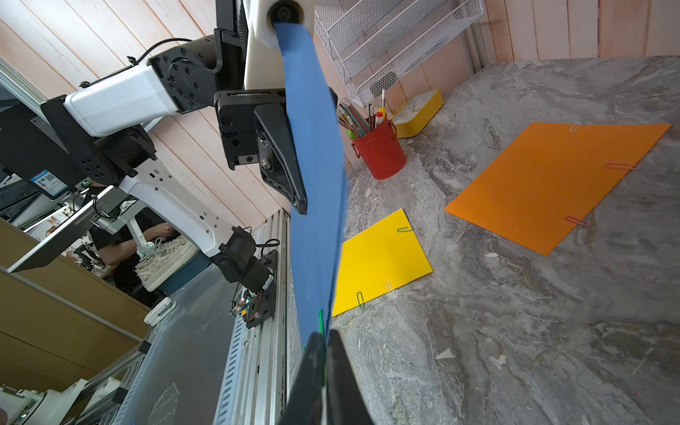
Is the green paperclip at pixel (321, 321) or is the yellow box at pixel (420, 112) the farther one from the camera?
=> The yellow box
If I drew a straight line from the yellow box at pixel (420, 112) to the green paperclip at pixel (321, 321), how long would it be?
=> ~641 mm
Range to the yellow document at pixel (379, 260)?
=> ~414 mm
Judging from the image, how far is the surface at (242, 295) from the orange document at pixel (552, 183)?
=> ~637 mm
